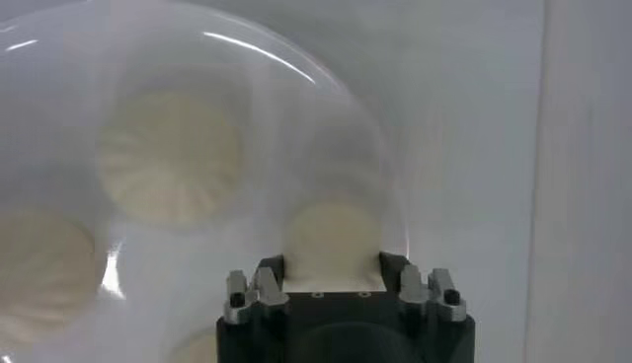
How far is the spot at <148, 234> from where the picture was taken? Roughly 22.6 centimetres from the viewpoint.
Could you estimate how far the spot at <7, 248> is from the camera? Roughly 22.2 centimetres from the viewpoint.
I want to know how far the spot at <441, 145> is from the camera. Roughly 28.2 centimetres from the viewpoint.
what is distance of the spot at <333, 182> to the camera About 25.5 centimetres.
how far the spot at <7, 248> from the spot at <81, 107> About 10.8 centimetres, straight-line.
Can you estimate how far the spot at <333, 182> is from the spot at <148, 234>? About 13.7 centimetres apart.
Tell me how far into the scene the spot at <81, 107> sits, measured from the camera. 22.4 centimetres.
